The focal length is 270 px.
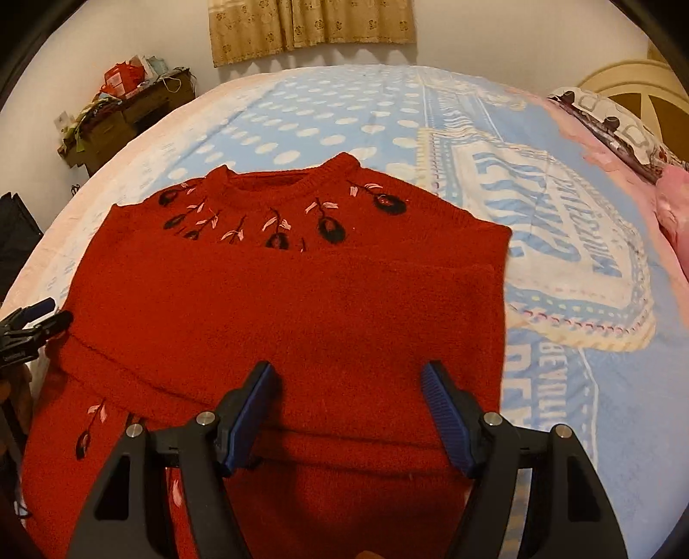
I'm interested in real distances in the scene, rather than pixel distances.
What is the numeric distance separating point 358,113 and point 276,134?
0.436ft

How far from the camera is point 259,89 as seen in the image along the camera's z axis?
0.539 m

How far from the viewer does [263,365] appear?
0.339 ft

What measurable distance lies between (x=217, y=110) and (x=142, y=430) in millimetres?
714

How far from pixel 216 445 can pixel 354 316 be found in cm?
8.5

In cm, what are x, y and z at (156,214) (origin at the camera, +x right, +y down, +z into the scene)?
(-21.5, -9.3, 23.5)

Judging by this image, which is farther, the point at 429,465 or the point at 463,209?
the point at 463,209

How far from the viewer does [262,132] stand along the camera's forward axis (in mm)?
336

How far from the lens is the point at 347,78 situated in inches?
21.92

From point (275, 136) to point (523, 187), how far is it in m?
0.323

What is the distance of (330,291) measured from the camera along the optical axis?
0.139 meters

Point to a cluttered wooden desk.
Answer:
(128, 112)

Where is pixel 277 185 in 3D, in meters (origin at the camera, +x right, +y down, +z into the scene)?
(-0.065, -0.103, 0.229)

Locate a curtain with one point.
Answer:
[310, 26]

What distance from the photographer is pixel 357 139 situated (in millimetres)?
280

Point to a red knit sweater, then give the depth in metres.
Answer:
[301, 310], 0.134 metres

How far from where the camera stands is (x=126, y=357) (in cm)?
12.3

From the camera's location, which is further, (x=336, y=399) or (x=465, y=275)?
(x=465, y=275)

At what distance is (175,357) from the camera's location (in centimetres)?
12.3

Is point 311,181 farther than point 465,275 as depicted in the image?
Yes
